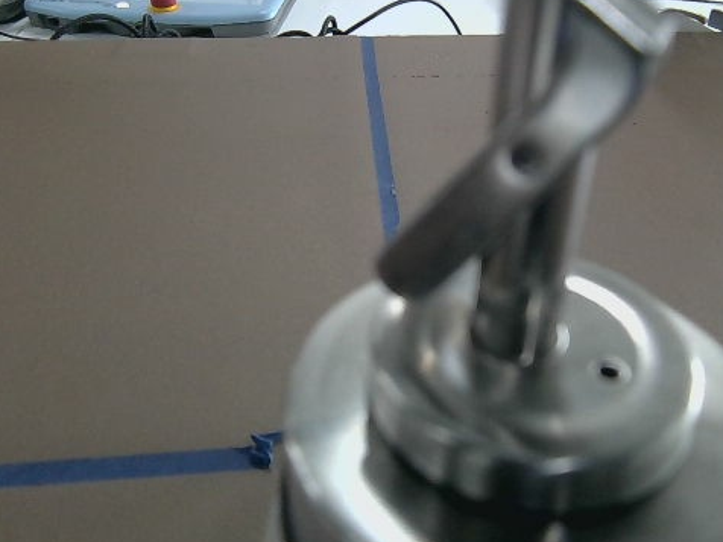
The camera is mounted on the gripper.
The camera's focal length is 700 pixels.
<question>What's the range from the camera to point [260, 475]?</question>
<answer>26.0 cm</answer>
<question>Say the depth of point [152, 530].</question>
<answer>24.5 cm</answer>
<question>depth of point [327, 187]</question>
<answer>40.4 cm</answer>
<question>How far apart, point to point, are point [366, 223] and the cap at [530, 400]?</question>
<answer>24.2 cm</answer>
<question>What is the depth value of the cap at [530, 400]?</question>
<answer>14.3 cm</answer>
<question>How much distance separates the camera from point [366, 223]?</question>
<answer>37.7 cm</answer>
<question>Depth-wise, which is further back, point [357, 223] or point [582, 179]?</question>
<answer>point [357, 223]</answer>
